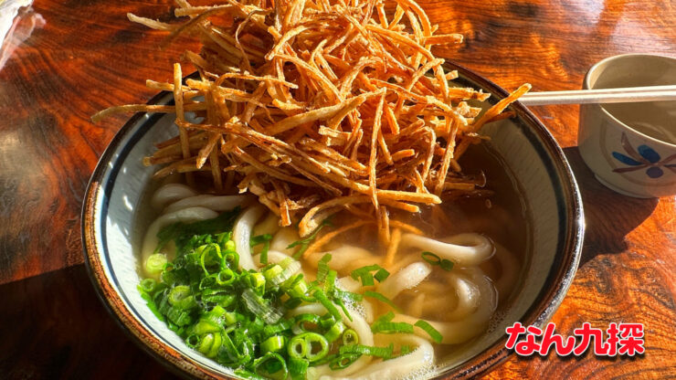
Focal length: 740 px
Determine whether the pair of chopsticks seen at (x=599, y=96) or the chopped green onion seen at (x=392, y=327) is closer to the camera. the chopped green onion
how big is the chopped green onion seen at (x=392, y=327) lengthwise 1.6 cm
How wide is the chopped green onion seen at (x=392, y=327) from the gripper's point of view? 0.4 cm
